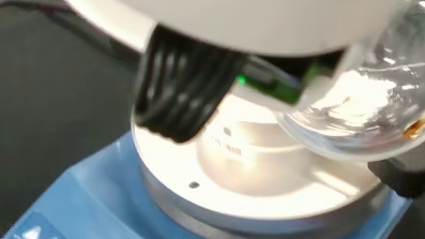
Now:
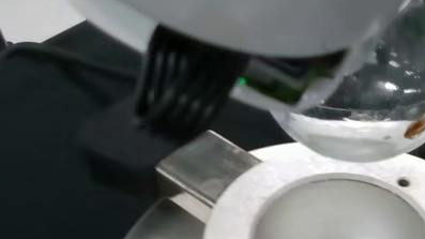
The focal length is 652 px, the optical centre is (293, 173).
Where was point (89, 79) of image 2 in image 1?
[69, 22]
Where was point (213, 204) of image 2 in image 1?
hidden
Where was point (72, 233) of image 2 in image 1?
[80, 124]
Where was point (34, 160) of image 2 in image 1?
[40, 79]
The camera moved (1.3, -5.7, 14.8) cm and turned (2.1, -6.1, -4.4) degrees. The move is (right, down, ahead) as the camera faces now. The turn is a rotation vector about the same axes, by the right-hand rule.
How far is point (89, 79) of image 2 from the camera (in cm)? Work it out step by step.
Match in image 1: (69, 22)
Lens distortion: small
Without the rotation = (69, 22) rotated by (-2.1, 6.1, 4.4) degrees = (156, 37)
Shift in x = 156 − 89 = 67 px
Pixels from centre = 156 − 293 = -137 px
Depth = (focal length × move right − pixels from centre × move ahead) / shift = (652 × 1.3 − (-137) × 14.8) / 67 = (847.6 − (-2027.6)) / 67 = 2875.2 / 67 = 42.9 cm
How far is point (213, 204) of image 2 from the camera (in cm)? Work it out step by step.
Match in image 1: hidden, so can't triangulate
Depth by eye ≈ 19.5 cm
